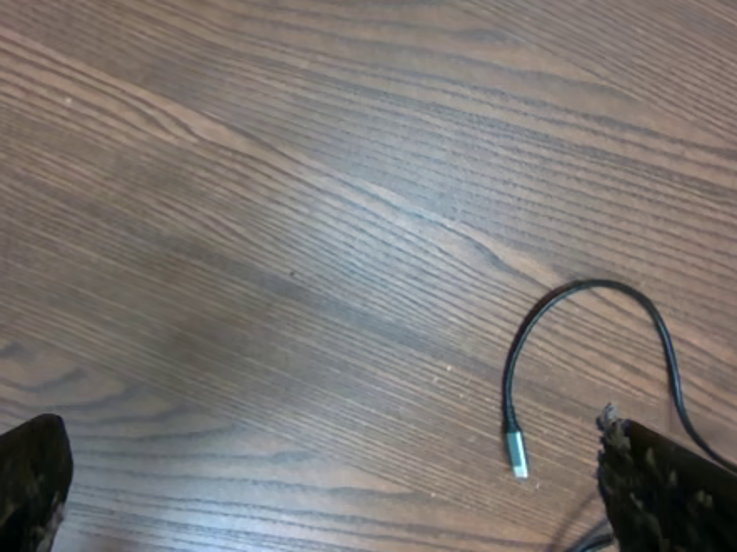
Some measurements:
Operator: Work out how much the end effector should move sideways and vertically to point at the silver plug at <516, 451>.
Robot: right 11.0 centimeters, down 18.8 centimeters
